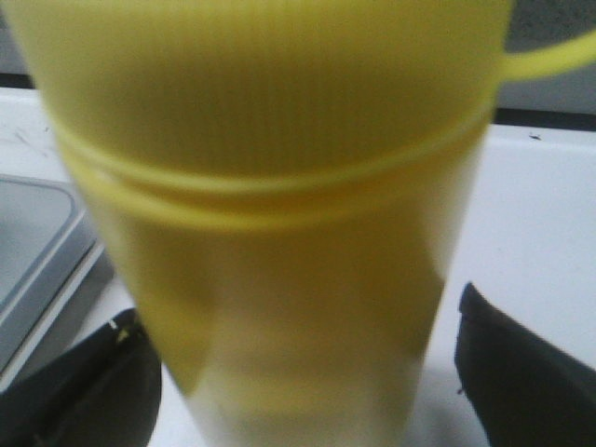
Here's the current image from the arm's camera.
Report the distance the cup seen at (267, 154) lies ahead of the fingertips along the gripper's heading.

The cup seen at (267, 154) lies ahead of the gripper tips, along the gripper axis, by 0.4 in.

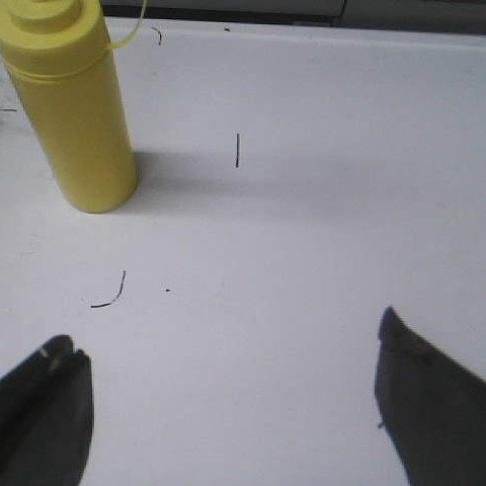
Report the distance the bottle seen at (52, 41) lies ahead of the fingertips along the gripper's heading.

The bottle seen at (52, 41) lies ahead of the gripper tips, along the gripper axis, by 7.3 in.

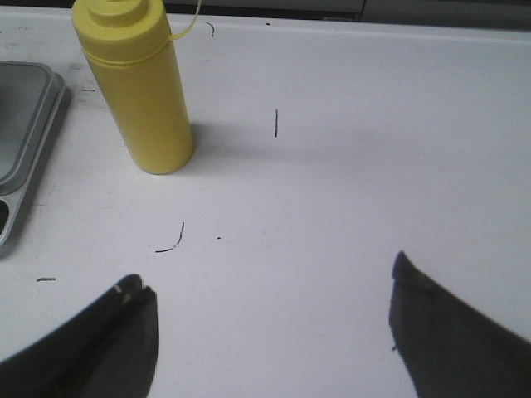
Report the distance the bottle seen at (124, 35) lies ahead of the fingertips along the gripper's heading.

The bottle seen at (124, 35) lies ahead of the gripper tips, along the gripper axis, by 7.2 in.

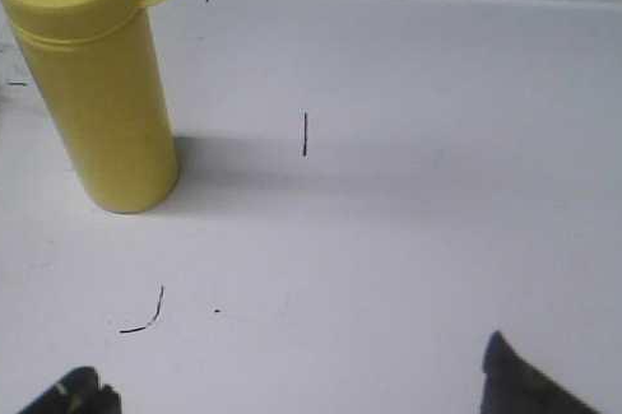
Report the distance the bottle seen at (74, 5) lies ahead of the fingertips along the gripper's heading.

The bottle seen at (74, 5) lies ahead of the gripper tips, along the gripper axis, by 7.2 in.

